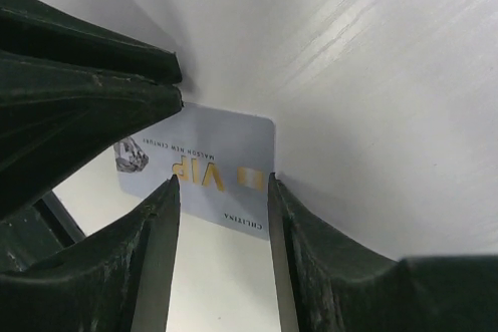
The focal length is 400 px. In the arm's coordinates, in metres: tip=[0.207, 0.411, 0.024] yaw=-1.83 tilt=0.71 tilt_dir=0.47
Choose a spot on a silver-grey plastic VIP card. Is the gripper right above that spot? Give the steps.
Silver-grey plastic VIP card: pixel (220, 151)
Where the gripper would land: (238, 176)
Offset right in the image ≈ -0.009 m
Offset up in the image ≈ 0.009 m
Image right, in the arm's axes = (cos(yaw), sin(yaw)) = (cos(-1.83), sin(-1.83)) = (-0.256, -0.967)
Image up, in the arm's axes = (-sin(yaw), cos(yaw)) = (0.967, -0.256)
Move = offset right × image right + offset up × image up = -0.009 × (-0.256, -0.967) + 0.009 × (0.967, -0.256) = (0.011, 0.006) m
New position = tip + move = (0.207, 0.411) + (0.011, 0.006) = (0.218, 0.417) m
Distance to move = √(0.011² + 0.006²) = 0.013 m
Lined up (within 0.02 m)? 0.013 < 0.02, so yes
